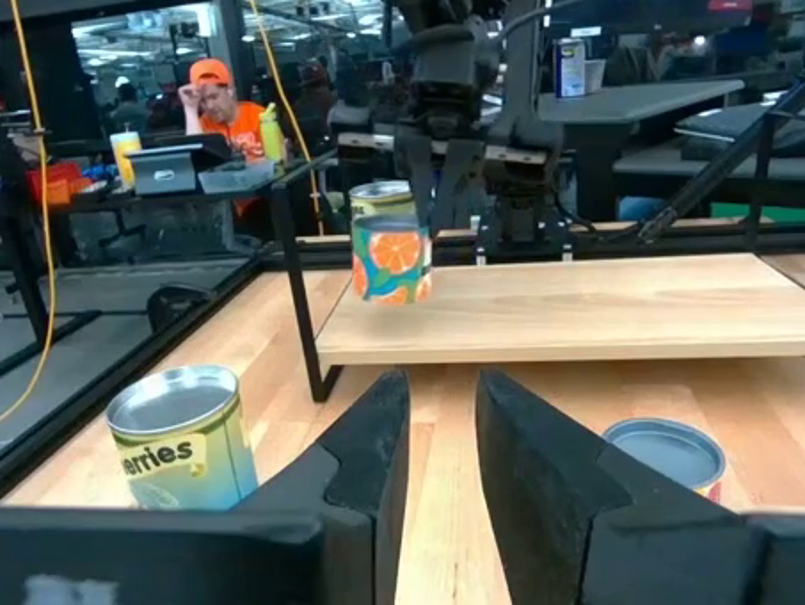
Lateral shift needed to align the end effector with the orange-labelled can near (x=390, y=257)?
left by 0.8 centimetres
Robot, how far forward along the approach axis is the orange-labelled can near (x=390, y=257) from your fingertips?
(A) 9.2 centimetres (B) 62.9 centimetres (C) 17.4 centimetres (D) 33.1 centimetres
(D) 33.1 centimetres
